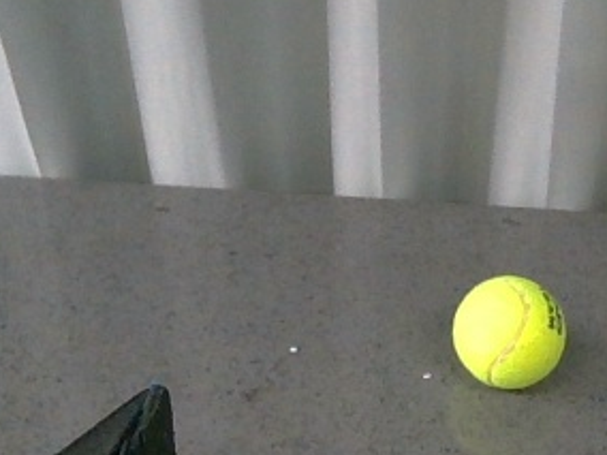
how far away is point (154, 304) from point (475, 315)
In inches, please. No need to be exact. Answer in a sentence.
A string stretched from point (475, 315) to point (154, 304) would measure 9 inches.
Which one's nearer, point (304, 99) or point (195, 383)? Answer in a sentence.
Depth-wise, of point (304, 99) and point (195, 383), the nearer is point (195, 383).
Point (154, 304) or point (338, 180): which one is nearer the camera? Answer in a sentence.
Of point (154, 304) and point (338, 180), the one in front from the camera's view is point (154, 304).
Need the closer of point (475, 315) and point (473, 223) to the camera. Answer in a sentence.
Point (475, 315) and point (473, 223) differ in depth, and the closer of them is point (475, 315).
